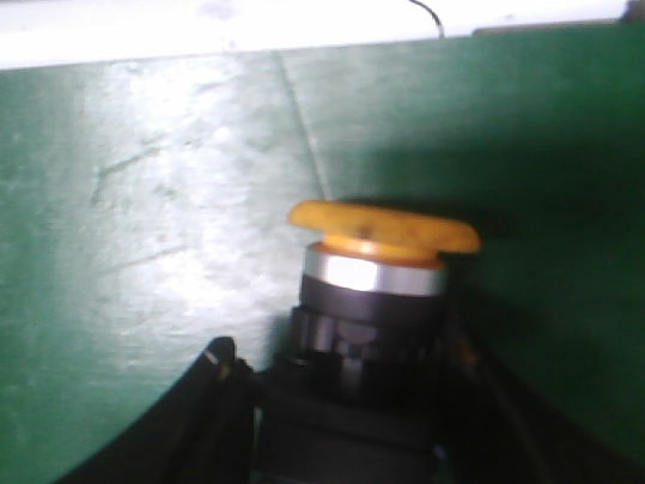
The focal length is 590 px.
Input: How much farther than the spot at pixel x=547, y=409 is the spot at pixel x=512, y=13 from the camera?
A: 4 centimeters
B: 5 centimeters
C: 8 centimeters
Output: B
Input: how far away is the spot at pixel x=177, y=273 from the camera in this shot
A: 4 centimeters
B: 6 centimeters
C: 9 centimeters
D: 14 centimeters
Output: D
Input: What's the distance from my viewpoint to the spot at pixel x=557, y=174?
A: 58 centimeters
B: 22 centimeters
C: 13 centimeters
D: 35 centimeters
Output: C
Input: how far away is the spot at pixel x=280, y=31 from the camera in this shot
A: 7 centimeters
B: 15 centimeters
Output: B
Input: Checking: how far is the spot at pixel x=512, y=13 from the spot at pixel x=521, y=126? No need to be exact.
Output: 3 centimeters
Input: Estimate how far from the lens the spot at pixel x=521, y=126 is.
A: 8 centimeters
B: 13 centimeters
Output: B
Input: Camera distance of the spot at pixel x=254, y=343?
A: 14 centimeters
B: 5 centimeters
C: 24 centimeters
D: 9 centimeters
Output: A
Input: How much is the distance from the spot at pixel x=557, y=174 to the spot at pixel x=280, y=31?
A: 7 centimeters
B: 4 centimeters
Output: A
